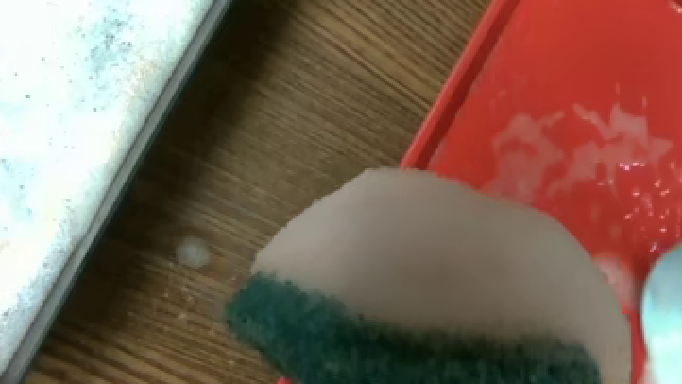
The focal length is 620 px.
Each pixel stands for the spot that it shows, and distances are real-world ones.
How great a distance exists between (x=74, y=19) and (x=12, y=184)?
0.053 metres

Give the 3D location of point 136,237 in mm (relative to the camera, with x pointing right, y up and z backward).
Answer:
(-65, -15, -213)

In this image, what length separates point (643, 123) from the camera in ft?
0.764

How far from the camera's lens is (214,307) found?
0.221 metres

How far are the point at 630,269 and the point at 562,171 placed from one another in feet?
0.179

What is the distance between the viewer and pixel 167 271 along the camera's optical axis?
217 mm

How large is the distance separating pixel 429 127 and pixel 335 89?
3.6 cm

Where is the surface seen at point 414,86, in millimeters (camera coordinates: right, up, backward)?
(27, 38, -220)

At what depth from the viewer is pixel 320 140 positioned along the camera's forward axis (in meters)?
0.217

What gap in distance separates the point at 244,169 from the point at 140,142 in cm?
3.3

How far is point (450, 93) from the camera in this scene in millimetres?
206

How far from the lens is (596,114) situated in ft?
0.751

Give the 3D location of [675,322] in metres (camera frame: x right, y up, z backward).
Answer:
(0.129, -0.051, -0.222)

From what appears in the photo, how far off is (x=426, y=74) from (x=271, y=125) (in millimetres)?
58

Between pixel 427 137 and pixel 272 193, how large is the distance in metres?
0.057

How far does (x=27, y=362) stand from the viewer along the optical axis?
0.608ft

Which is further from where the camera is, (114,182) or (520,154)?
(520,154)

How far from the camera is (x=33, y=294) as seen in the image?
0.673 ft

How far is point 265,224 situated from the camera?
8.61 inches

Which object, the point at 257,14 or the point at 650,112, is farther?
the point at 650,112
